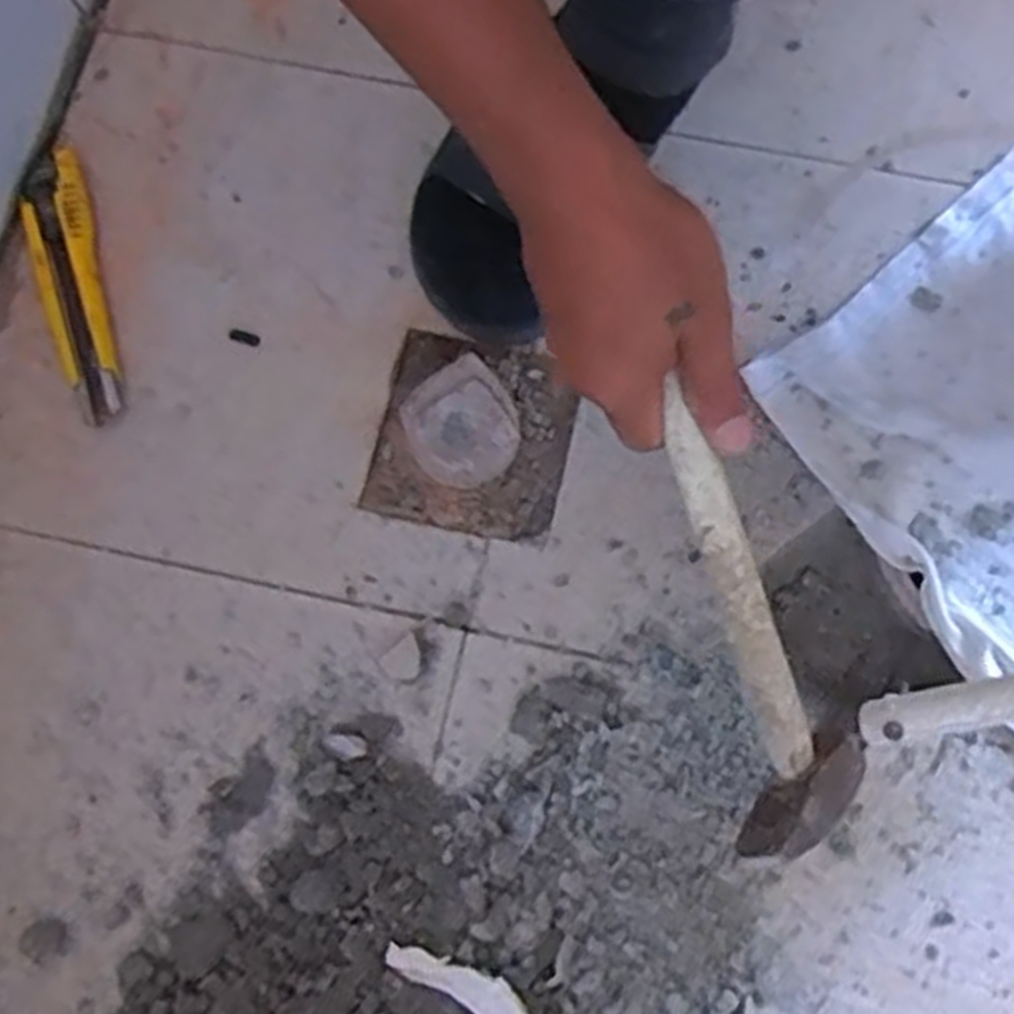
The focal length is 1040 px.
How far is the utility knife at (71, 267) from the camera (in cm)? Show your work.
Edge pixels: (43, 156), (107, 425)
Physical size parallel to the image plane: about 14.7 cm
Apparent size = sqrt((107 - 43)^2 + (425 - 156)^2) = 277 px
Distance from the camera = focal length * physical size / apparent size = 1040 * 14.7 / 277 = 55.2 cm
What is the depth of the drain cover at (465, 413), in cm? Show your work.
Edge pixels: (427, 376), (500, 478)
Physical size parallel to the image plane: about 6.4 cm
Apparent size = sqrt((500 - 427)^2 + (478 - 376)^2) = 125 px
Distance from the camera = focal length * physical size / apparent size = 1040 * 6.4 / 125 = 53.2 cm
